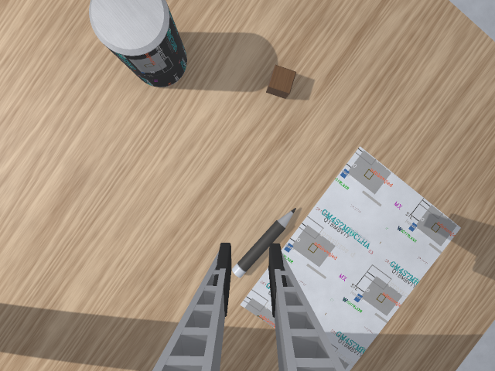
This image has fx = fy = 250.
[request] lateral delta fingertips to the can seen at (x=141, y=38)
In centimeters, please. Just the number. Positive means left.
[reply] 10.4
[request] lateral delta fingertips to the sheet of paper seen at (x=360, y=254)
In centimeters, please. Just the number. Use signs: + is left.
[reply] -16.8
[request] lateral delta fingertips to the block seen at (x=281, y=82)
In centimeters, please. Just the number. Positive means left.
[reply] -3.9
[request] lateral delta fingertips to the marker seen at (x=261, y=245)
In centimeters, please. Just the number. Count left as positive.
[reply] -1.6
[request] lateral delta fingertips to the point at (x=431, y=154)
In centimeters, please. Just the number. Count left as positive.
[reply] -27.4
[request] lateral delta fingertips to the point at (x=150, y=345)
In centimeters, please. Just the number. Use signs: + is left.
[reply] 14.8
